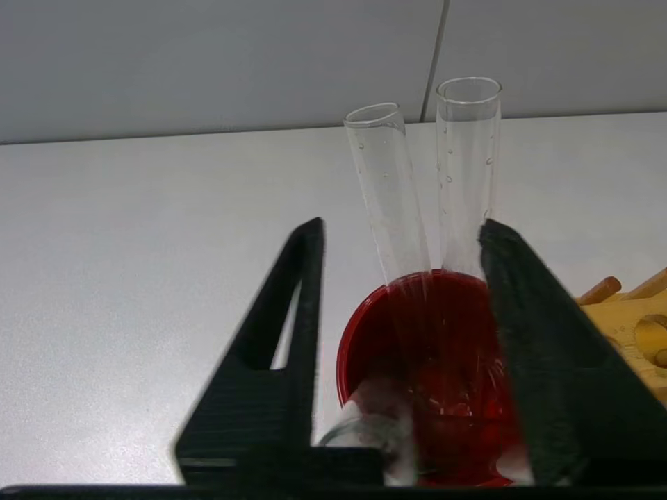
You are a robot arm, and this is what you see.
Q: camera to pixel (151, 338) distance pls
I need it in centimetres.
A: 26.2 centimetres
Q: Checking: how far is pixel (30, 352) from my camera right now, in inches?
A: 10.2 inches
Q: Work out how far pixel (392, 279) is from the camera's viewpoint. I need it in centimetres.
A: 17.8 centimetres
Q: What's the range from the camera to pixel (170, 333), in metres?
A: 0.263 metres
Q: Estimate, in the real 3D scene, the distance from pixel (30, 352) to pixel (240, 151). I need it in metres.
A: 0.176 metres
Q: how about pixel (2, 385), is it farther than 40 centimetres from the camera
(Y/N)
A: N
